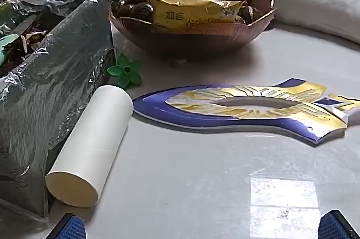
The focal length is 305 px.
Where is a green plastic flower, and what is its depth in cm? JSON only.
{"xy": [124, 70], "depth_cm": 31.5}
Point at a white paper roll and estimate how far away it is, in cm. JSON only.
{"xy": [90, 145], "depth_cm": 20.1}
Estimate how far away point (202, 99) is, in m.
0.291
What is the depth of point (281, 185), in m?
0.223
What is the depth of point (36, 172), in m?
0.173
